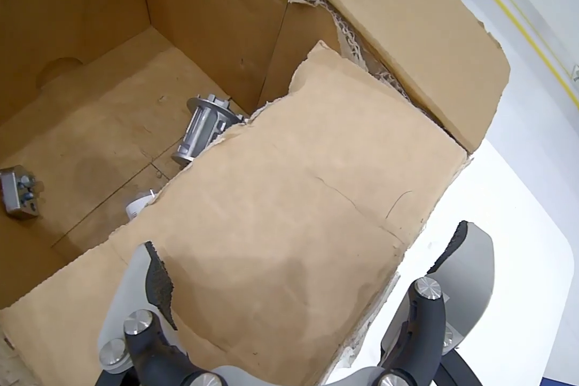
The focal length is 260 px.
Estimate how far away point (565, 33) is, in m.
1.786
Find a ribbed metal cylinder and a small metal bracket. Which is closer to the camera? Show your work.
Ribbed metal cylinder: at (205, 130), depth ≈ 22.3 cm
Small metal bracket: at (16, 191), depth ≈ 19.4 cm
Compare the depths: 19.4 < 22.3
Answer: small metal bracket
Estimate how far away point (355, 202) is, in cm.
13.7
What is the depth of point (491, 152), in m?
0.421
